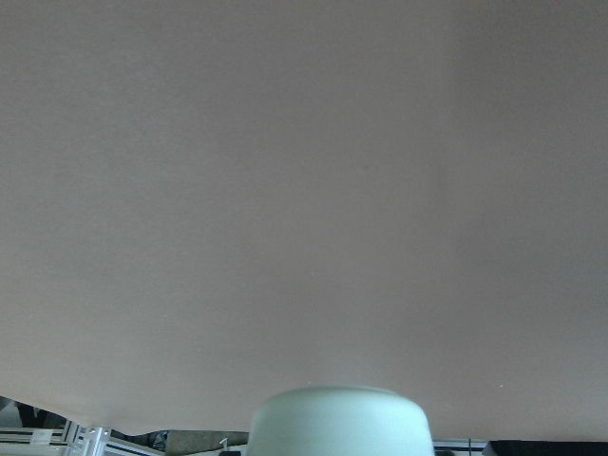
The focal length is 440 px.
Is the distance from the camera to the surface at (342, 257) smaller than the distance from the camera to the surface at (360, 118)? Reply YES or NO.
NO
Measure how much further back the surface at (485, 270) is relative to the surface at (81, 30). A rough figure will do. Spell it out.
eleven centimetres
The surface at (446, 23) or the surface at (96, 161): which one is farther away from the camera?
the surface at (96, 161)
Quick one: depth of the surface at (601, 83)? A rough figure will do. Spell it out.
thirteen centimetres
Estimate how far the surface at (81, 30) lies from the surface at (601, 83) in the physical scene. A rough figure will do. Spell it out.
fifteen centimetres
